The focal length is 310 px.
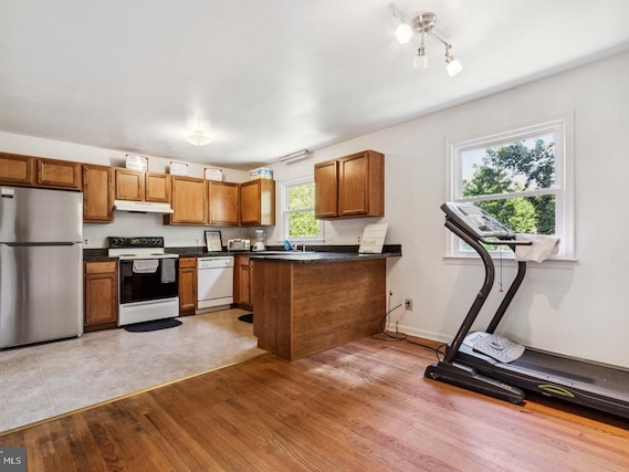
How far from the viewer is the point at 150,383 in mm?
2458

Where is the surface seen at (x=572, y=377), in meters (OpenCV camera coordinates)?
(1.78, 0.98, 2.25)

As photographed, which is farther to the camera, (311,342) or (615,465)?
(311,342)

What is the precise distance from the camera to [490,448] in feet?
5.74

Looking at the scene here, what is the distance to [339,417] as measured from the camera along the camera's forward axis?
202 cm

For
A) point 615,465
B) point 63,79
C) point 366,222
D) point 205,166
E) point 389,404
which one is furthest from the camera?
point 205,166

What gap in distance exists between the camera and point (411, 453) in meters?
1.69

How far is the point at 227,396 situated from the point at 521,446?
1843 mm

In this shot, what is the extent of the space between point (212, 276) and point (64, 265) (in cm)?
195

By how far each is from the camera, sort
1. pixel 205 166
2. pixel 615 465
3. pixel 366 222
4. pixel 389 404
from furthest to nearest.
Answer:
pixel 205 166
pixel 366 222
pixel 389 404
pixel 615 465

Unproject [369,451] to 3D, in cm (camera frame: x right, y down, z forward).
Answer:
(29, 116, 170)

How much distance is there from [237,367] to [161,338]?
136 cm

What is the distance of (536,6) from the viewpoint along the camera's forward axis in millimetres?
1976

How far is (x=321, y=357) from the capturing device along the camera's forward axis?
120 inches

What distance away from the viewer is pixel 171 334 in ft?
12.4

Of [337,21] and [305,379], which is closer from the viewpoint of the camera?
[337,21]

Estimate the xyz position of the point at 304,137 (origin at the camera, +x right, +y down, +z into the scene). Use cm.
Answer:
(-15, -135, 432)

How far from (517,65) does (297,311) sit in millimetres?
2793

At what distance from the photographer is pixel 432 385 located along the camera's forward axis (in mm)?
2488

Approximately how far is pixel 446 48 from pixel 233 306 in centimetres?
463

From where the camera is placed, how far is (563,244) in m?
2.76

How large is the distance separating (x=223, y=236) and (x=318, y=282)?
3.36m

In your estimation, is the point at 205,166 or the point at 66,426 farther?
the point at 205,166
